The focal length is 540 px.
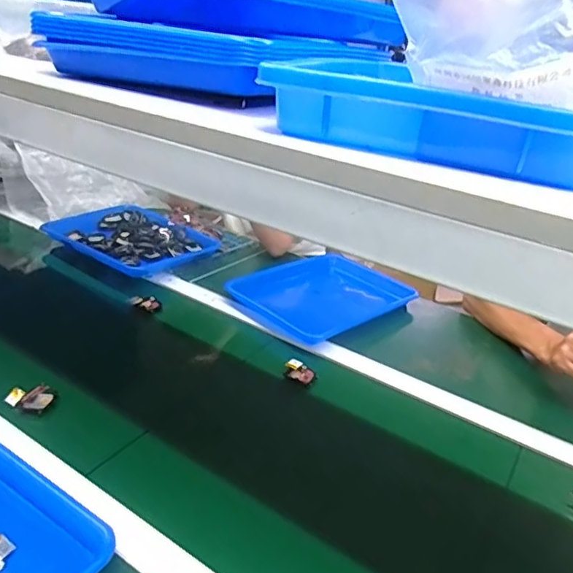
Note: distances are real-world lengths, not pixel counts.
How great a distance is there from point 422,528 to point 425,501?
0.030 meters

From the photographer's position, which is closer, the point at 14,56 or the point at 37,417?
the point at 14,56

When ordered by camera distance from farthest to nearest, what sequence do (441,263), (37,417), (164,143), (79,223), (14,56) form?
(79,223), (37,417), (14,56), (164,143), (441,263)

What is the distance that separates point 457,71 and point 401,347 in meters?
0.678

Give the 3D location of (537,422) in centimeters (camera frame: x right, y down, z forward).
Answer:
(38.4, 20.7, 82.1)

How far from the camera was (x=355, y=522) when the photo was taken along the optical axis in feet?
2.189

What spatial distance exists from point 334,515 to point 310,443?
0.317 ft

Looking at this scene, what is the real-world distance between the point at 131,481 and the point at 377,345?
18.32 inches

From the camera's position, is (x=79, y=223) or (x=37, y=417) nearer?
(x=37, y=417)

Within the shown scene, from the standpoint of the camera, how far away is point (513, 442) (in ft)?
2.364

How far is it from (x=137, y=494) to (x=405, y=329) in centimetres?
55.4

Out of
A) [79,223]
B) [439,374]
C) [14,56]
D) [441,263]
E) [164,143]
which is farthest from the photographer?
[79,223]

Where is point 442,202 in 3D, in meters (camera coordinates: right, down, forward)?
(0.084, -0.045, 0.285)

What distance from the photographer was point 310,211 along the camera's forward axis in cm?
33.7

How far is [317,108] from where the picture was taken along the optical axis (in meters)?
0.333

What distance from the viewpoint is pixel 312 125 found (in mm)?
345

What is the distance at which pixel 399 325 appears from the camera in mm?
990

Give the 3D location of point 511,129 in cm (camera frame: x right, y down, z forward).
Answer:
(12.5, -8.8, 29.6)

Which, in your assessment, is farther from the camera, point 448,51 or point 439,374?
point 439,374

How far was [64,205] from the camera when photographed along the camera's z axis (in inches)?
49.56

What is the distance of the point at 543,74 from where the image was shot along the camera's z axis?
27.8 centimetres

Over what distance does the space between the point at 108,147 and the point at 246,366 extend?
478 millimetres

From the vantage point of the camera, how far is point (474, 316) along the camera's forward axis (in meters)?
1.004
